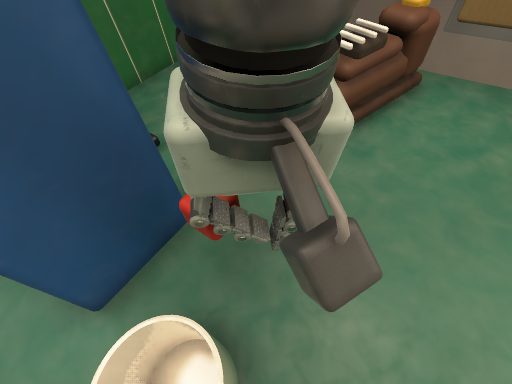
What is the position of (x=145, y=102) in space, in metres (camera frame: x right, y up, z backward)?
(-0.253, 0.205, -0.575)

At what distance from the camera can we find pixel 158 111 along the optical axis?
54.9 cm

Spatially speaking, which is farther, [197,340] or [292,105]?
[197,340]

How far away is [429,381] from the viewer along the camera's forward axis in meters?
0.24

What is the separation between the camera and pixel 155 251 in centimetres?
33.9

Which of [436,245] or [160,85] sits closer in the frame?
[436,245]

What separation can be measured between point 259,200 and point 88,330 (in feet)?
0.87

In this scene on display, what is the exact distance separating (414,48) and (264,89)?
0.50 m

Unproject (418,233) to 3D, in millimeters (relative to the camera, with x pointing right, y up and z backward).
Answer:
(214, -55, -332)

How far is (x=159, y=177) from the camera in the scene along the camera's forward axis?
0.29m

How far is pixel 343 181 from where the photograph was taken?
1.291 ft

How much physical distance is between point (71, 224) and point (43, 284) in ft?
0.20

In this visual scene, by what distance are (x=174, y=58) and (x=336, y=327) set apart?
719 mm

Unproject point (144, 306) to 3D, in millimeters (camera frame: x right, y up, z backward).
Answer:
(-134, -137, -301)

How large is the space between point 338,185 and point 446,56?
6.221 feet

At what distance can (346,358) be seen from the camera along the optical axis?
255mm

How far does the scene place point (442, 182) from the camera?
0.38 metres

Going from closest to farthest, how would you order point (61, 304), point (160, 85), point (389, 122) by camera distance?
point (61, 304)
point (389, 122)
point (160, 85)

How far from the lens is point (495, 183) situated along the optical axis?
0.37m

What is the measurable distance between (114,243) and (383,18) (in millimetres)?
536

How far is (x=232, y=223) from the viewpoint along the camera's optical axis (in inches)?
8.27

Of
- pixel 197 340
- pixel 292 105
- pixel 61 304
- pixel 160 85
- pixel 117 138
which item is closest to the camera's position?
pixel 292 105

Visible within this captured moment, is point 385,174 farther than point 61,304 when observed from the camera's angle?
Yes
